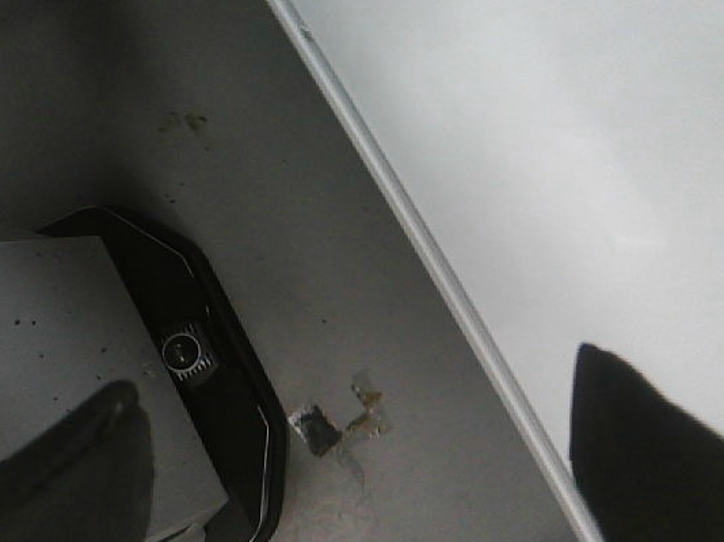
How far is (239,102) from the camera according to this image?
109.5 centimetres

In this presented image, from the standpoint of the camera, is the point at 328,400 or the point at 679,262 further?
the point at 328,400

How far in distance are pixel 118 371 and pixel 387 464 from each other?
1.487 ft

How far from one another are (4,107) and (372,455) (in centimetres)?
81.2

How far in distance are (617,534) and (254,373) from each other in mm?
908

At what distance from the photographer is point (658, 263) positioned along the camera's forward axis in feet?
0.977

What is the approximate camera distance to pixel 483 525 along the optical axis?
1024mm

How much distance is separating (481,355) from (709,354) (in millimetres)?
134

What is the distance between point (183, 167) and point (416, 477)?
61.2cm

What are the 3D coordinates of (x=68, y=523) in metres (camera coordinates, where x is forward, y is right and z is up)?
(0.087, -0.038, -0.032)

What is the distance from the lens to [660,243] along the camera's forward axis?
0.964 feet

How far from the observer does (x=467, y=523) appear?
1023 millimetres

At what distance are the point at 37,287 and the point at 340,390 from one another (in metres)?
0.491

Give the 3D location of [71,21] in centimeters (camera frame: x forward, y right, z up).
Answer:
(110.2, -48.6, 41.8)

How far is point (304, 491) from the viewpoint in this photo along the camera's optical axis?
1025 mm

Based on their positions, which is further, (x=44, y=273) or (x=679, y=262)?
(x=44, y=273)

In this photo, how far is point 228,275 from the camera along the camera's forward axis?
1.063m

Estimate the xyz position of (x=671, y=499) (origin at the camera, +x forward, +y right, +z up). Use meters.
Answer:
(0.086, 0.039, -0.029)

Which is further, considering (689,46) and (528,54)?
(528,54)

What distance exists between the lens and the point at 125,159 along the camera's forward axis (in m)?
1.081

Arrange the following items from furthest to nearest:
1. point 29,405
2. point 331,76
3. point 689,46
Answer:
1. point 29,405
2. point 331,76
3. point 689,46

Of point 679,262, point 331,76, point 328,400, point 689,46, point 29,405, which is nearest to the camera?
point 689,46

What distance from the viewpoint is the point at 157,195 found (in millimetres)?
1077
